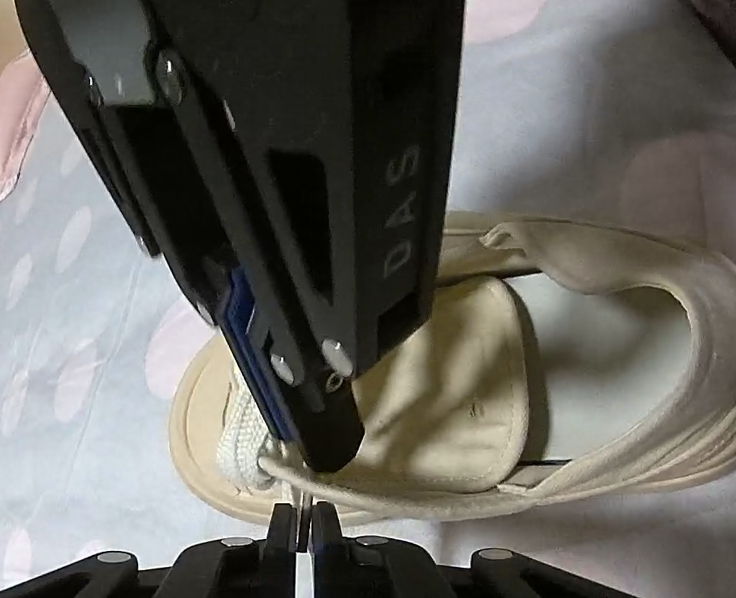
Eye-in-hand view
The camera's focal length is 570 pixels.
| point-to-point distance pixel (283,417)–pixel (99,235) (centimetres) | 43.1 |
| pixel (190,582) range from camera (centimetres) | 8.5 |
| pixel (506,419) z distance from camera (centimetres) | 16.5 |
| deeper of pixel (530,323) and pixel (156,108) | pixel (530,323) |
